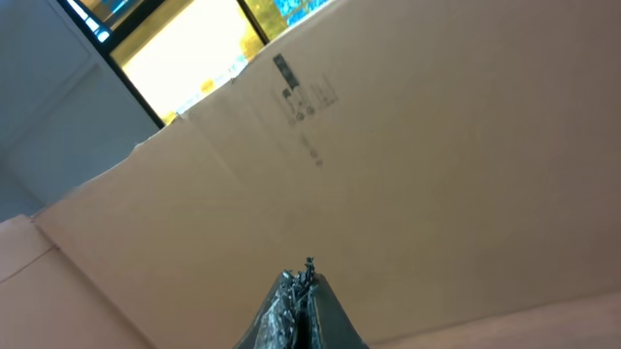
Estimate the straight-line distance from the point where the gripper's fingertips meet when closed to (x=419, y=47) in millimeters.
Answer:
521

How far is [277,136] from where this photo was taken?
639 mm

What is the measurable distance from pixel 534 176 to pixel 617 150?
121 millimetres

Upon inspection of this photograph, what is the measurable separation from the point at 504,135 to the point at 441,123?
108 millimetres

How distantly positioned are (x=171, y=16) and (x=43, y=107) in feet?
4.808

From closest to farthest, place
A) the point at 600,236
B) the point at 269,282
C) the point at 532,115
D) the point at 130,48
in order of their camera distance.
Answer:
the point at 532,115
the point at 600,236
the point at 269,282
the point at 130,48

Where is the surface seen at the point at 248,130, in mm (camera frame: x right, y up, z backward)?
(-120, 88, -646)

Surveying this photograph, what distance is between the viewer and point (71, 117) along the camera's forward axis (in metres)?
2.762

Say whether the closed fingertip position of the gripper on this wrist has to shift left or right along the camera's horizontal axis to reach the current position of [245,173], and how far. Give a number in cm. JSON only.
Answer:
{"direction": "left", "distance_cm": 13.7}

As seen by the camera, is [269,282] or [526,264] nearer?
[526,264]

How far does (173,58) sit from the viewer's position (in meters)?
2.540

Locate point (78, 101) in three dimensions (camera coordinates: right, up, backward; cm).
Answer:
(-197.5, 61.8, -268.3)

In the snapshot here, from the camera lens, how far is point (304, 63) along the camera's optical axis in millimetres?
566

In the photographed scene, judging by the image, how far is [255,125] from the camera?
63.8 cm

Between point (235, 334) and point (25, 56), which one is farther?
point (25, 56)

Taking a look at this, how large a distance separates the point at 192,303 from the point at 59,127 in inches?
110.50

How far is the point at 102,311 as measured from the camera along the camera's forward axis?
41.38 inches

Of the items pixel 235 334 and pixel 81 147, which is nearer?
pixel 235 334

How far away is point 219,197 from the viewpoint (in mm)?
734

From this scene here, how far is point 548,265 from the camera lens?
626mm

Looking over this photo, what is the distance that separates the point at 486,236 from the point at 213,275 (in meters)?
0.671

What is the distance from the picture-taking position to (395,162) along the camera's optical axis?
60.8cm

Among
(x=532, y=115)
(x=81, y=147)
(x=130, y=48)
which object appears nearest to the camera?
(x=532, y=115)

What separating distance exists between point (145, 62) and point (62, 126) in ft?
3.349

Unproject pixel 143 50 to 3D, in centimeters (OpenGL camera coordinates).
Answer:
(-134.1, 99.8, -254.9)

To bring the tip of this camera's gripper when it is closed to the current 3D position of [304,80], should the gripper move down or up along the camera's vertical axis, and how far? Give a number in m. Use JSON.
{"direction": "up", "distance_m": 0.205}

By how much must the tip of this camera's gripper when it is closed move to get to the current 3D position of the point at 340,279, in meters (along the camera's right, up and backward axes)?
(0.079, -0.223, -0.666)
